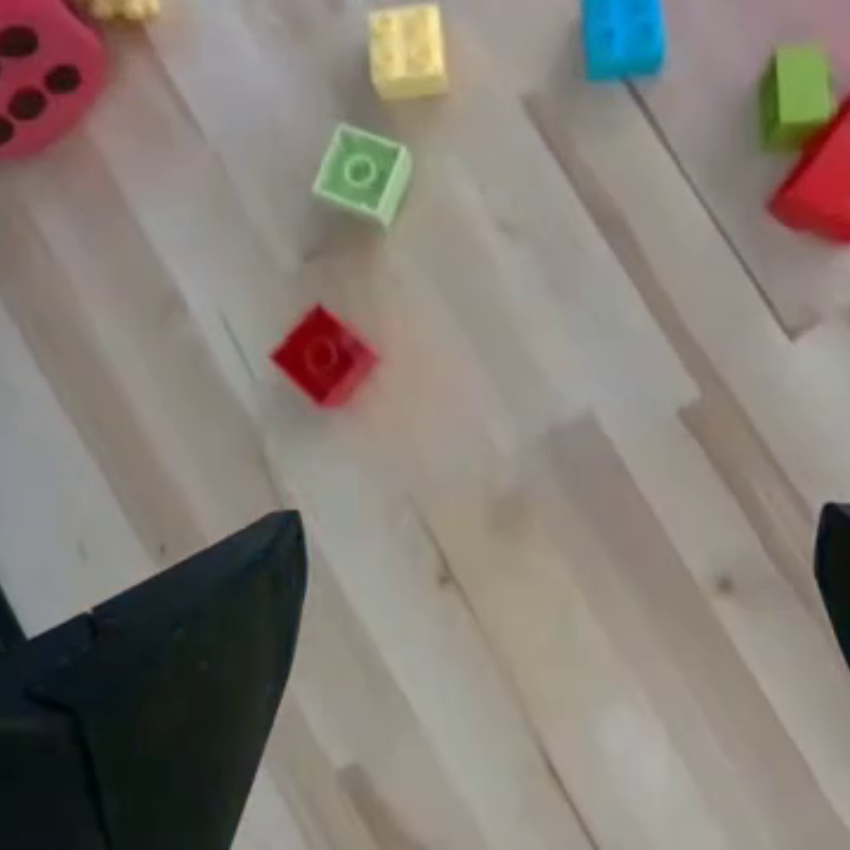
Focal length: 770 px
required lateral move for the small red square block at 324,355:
left
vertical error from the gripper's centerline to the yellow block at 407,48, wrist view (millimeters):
89 up
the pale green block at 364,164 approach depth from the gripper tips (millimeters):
250
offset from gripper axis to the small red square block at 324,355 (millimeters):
88 left / 34 down
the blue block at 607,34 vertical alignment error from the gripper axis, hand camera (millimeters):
93 up
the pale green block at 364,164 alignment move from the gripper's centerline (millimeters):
72 left / 42 up
